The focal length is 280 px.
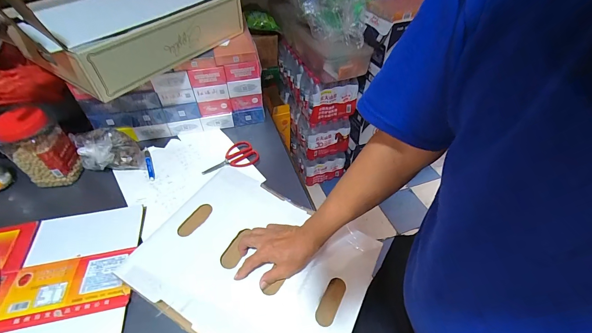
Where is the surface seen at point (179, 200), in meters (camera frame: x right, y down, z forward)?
(-0.271, 0.080, 0.641)

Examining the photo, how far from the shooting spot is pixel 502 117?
208mm

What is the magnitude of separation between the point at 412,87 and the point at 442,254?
0.582ft

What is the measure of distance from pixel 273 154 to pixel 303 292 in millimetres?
370

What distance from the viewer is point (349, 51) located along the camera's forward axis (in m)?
1.143

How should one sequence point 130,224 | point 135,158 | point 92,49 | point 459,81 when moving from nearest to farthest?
point 459,81 → point 92,49 → point 130,224 → point 135,158

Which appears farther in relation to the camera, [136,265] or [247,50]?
[247,50]

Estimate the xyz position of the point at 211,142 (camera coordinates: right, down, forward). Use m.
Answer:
(-0.242, -0.068, 0.786)

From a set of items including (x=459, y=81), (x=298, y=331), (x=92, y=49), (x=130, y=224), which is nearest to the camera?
(x=459, y=81)

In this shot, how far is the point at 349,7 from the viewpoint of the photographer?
1.161 metres

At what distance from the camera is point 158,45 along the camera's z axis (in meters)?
0.597

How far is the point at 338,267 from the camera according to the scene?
1.697 ft

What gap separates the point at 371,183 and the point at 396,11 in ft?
3.758

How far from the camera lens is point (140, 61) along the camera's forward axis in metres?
0.598

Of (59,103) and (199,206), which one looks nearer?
(199,206)

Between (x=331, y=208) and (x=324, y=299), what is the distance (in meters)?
0.165

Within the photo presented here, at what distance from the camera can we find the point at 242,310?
1.519 feet

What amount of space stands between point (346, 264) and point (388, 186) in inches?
7.71

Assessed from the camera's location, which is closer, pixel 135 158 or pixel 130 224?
pixel 130 224

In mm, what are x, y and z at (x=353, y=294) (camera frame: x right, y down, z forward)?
(101, 226, 485)

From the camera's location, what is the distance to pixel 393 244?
554mm

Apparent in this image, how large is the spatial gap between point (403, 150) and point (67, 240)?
66.5 cm

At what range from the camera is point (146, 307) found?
0.478 metres
